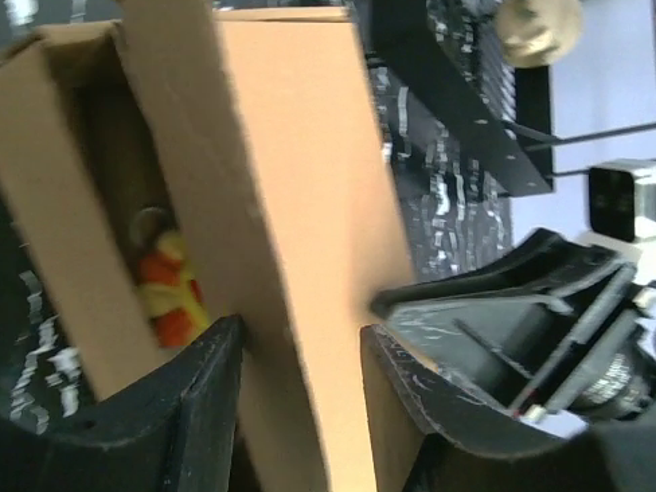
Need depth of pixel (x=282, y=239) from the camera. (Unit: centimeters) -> That's 22.1 cm.
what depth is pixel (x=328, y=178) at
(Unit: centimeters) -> Looks like 25.7 cm.
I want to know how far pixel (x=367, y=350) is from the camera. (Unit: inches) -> I'd say 5.0 in.
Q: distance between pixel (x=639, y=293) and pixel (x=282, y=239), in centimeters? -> Approximately 17.9 cm.
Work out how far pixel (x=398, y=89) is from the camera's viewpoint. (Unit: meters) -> Depth: 0.487 m.
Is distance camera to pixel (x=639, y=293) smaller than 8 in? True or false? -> false
